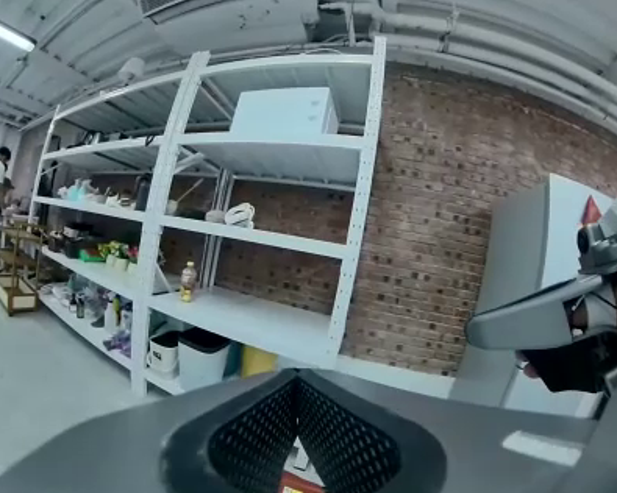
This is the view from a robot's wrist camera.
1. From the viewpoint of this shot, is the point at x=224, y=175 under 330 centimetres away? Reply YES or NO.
YES
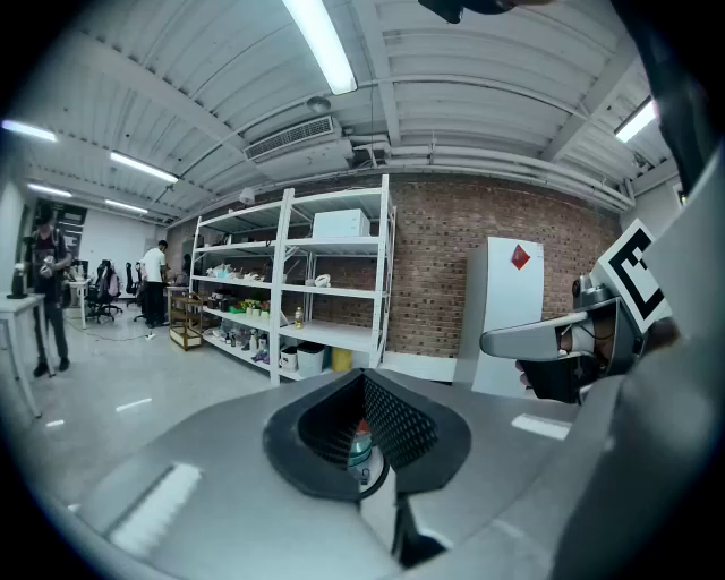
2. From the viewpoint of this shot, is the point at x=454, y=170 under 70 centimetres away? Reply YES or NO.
NO
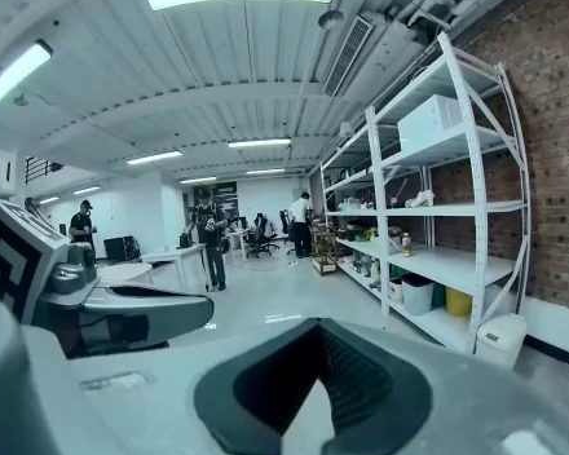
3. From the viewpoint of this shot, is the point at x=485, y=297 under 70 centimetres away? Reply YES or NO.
NO
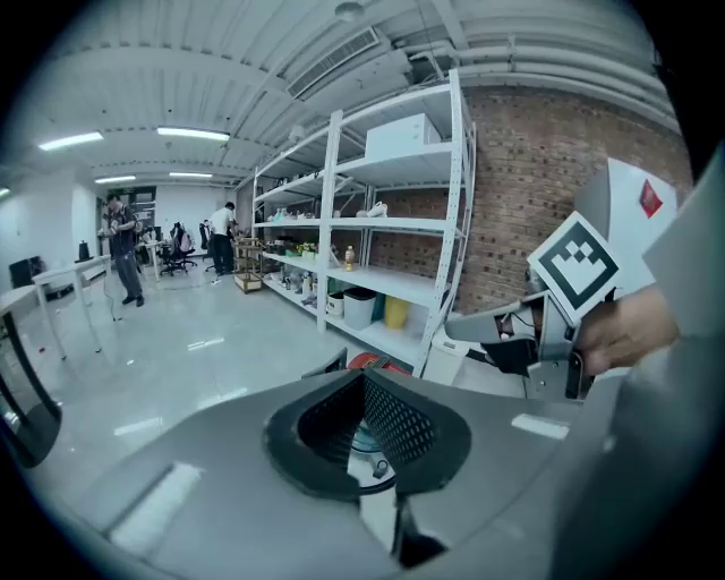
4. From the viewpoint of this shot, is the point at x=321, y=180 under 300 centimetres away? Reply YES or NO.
YES
